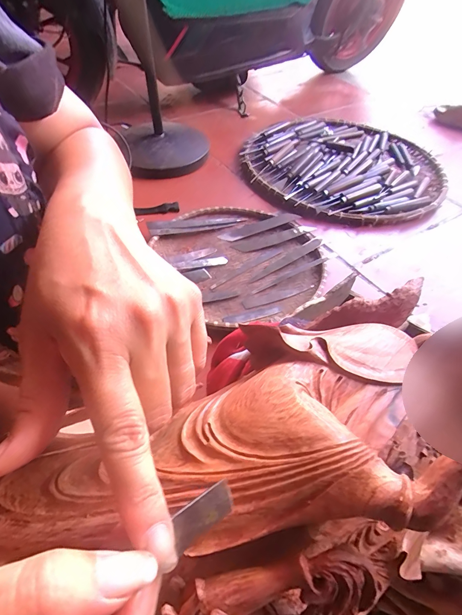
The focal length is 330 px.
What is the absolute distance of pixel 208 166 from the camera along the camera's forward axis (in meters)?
0.923

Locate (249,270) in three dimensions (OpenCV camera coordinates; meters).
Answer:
(0.034, -0.070, 0.625)

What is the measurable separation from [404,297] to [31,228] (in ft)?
0.889

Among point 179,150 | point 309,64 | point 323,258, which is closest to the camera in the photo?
point 323,258

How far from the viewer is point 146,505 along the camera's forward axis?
0.381 ft

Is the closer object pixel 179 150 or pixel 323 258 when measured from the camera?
pixel 323 258

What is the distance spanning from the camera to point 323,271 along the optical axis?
2.044 feet

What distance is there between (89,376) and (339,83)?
60.87 inches

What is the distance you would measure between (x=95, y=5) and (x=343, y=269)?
822 mm

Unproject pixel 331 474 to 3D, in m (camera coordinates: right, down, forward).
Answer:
(0.043, 0.072, 0.141)

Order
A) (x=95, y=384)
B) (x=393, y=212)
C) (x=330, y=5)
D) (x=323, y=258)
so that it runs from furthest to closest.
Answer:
(x=330, y=5)
(x=393, y=212)
(x=323, y=258)
(x=95, y=384)

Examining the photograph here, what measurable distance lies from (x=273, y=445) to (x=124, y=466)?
0.228 feet

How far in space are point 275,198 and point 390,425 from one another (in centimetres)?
68.8

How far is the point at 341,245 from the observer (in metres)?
0.691

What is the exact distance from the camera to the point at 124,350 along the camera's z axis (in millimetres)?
130

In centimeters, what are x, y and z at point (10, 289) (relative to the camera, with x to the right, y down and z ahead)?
(-13.8, -1.1, 20.6)

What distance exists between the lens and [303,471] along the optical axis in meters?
0.146

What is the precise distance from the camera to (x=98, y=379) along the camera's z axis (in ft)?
0.404

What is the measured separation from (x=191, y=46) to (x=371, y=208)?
67.0 centimetres

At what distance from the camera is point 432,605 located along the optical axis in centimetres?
24.9

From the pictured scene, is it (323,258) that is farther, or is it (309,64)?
(309,64)

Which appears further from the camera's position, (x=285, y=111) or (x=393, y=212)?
(x=285, y=111)

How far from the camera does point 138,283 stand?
0.472ft
